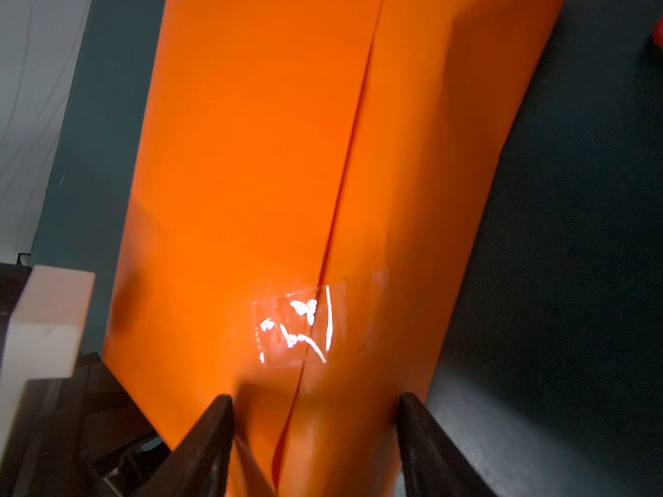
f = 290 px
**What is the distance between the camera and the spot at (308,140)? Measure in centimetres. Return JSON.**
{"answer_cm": 8.1}

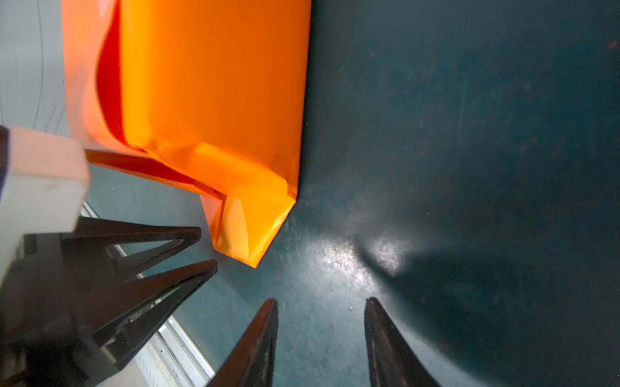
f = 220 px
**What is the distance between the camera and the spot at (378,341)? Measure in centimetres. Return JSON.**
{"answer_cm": 7.2}

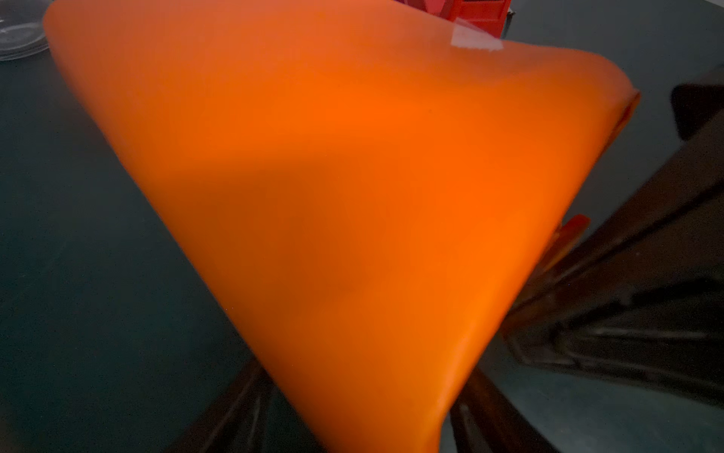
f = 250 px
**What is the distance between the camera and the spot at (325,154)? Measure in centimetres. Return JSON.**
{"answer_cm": 6.3}

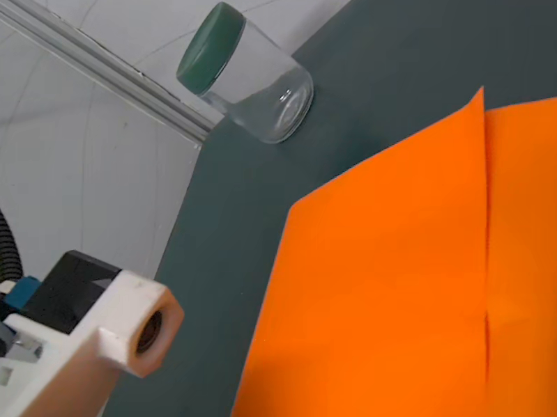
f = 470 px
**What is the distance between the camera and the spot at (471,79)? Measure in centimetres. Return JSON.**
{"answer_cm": 28.8}

